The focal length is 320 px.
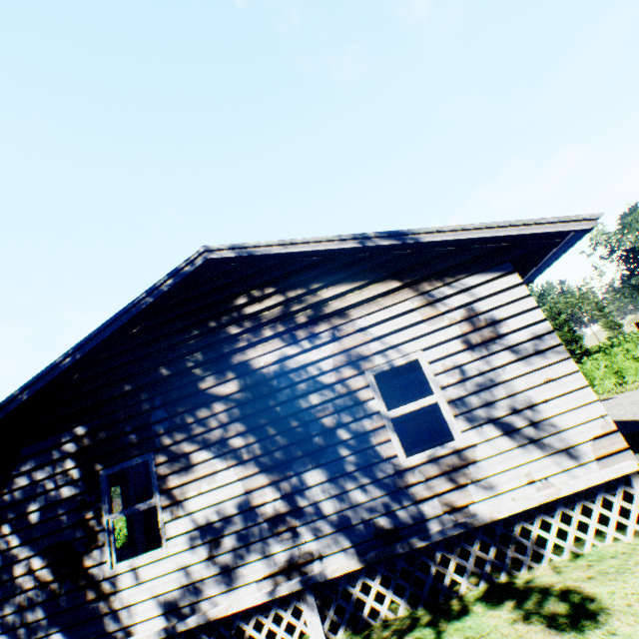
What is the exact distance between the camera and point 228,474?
5324mm

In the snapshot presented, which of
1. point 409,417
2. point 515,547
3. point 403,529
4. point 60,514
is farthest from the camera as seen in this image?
point 409,417

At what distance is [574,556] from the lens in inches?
172

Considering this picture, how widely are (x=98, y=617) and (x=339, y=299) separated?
6.39 m

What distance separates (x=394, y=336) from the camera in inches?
220

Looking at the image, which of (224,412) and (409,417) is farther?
(409,417)

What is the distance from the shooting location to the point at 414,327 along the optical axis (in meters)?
5.59

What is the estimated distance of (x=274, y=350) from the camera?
5.86 m

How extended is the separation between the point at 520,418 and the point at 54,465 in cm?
808

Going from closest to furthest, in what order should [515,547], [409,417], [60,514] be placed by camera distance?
[515,547] < [60,514] < [409,417]

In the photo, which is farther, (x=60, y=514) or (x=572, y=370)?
(x=60, y=514)

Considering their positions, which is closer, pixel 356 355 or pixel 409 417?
pixel 356 355

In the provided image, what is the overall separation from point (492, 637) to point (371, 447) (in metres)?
2.40

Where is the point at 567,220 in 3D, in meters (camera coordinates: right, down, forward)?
(3.99, -1.60, 5.13)

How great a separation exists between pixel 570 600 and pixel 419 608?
1880 millimetres

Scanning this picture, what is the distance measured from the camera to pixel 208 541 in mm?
5062

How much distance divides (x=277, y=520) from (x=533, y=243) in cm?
642

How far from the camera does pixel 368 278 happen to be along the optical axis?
6.01 meters

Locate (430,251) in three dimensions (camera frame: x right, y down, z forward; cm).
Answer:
(209, -128, 599)

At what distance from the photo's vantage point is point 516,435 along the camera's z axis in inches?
191

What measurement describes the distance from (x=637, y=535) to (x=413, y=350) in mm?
3895

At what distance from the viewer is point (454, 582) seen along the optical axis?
4773 mm

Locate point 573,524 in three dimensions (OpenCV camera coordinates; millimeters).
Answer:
(3570, 2882, 4488)
